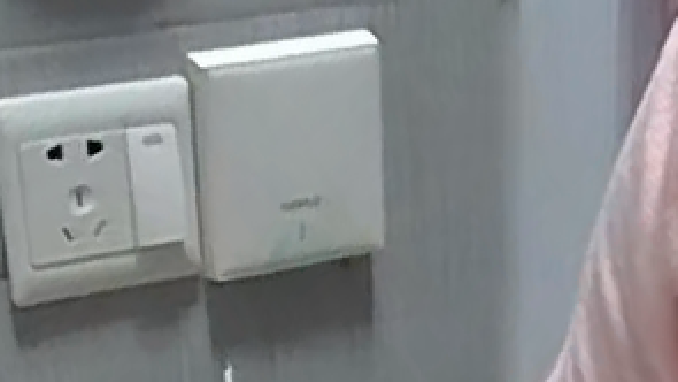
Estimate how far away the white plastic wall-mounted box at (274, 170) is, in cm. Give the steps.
Edge pixels: (285, 40), (285, 270)
Physical span ≈ 10.2 cm
Span in pixels = 270 − 40 = 230 px
Focal length ≈ 1310 px
Depth = focal length × physical span / span in pixels = 1310 × 10.2 / 230 = 58.1 cm
